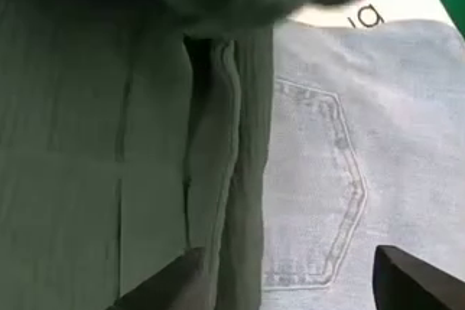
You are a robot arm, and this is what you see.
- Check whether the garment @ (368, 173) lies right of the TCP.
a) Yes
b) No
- a
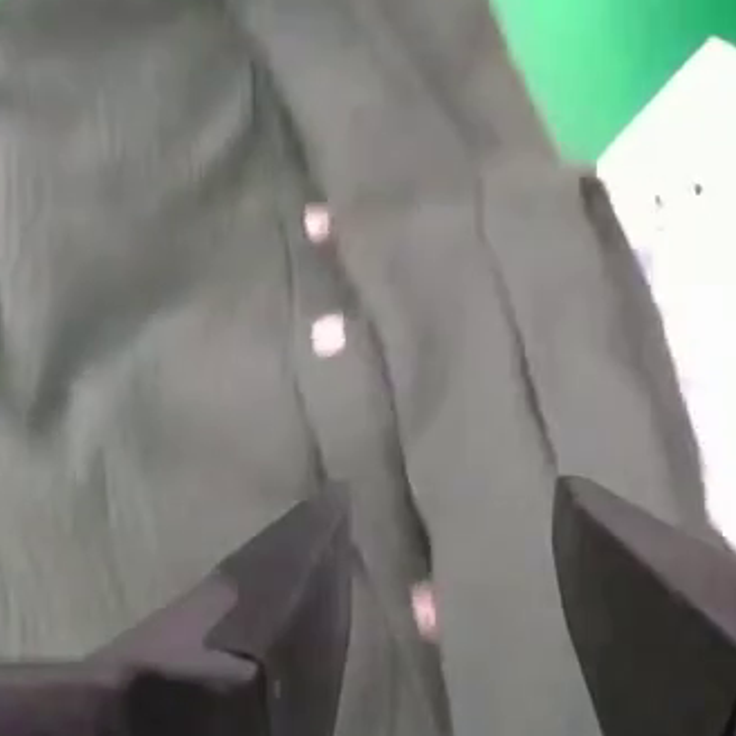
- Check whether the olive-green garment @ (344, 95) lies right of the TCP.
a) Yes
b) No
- b
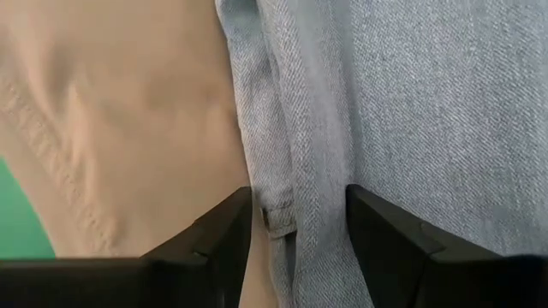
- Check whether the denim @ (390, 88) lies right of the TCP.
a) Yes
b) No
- a
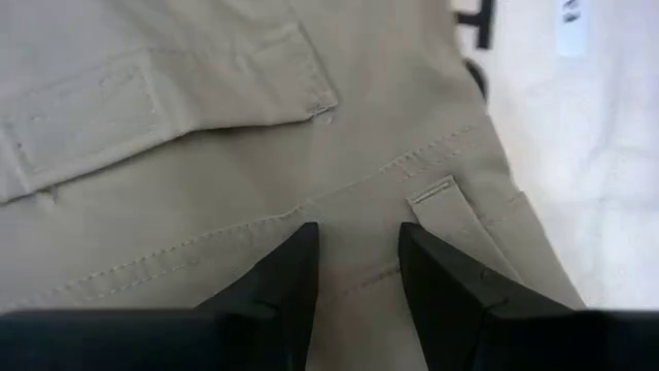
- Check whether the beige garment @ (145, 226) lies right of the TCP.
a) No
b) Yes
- a
